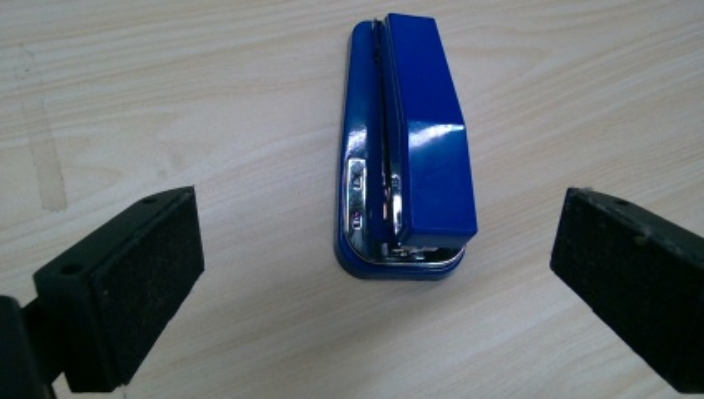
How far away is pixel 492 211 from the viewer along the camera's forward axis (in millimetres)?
178

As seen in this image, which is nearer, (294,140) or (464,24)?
(294,140)

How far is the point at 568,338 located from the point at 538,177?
79 millimetres

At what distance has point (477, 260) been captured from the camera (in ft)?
0.554

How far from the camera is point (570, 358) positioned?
0.160 m

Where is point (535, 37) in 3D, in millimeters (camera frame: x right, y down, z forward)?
(112, -100, 220)

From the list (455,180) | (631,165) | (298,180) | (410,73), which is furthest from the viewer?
(631,165)

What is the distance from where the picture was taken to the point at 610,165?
0.196 meters

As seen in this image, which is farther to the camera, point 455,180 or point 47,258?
point 47,258

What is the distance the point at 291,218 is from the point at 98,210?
0.082m

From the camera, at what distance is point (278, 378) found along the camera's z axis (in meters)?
0.142

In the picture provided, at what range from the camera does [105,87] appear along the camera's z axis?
0.172 metres

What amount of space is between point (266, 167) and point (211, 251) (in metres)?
0.045

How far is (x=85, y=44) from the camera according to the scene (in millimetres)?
178

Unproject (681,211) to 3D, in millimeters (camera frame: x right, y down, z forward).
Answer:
(177, 7, 192)

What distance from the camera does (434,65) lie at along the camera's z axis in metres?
0.149

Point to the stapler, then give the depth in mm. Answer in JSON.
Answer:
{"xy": [407, 142], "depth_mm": 125}

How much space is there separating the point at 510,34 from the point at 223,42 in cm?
16.7
